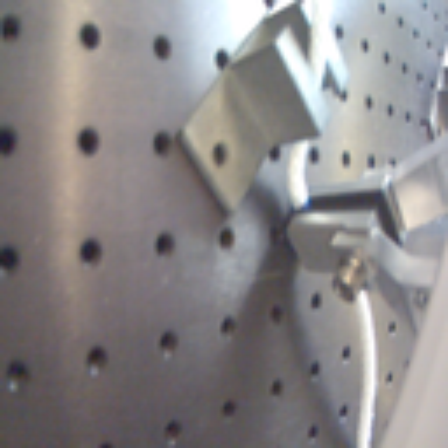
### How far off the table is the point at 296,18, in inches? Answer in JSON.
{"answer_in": 0.9}

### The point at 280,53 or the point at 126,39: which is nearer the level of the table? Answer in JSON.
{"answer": "point at 126,39"}

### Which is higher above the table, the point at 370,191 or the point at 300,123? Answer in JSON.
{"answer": "point at 370,191"}

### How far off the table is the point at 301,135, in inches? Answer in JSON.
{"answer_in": 0.8}

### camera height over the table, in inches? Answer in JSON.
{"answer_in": 4.2}

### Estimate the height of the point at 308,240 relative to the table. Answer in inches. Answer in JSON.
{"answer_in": 0.8}

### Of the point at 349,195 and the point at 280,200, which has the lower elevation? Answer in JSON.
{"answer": "point at 280,200"}

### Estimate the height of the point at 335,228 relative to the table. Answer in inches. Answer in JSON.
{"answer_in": 1.4}

